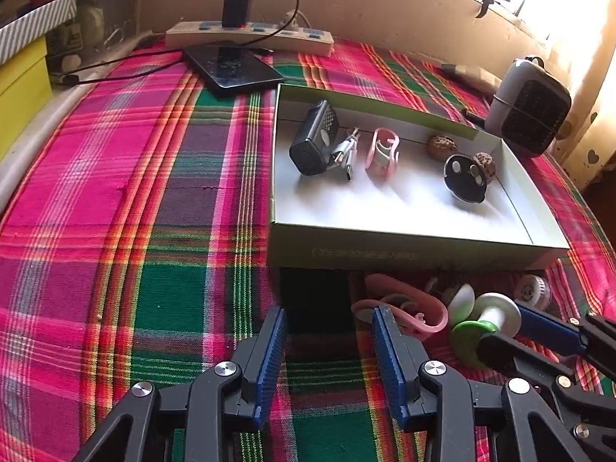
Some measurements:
- estimated depth of the pink clip near 384,148 (inches): 8.4
- the pink clip near 384,148 aperture needed (inches): 0.9
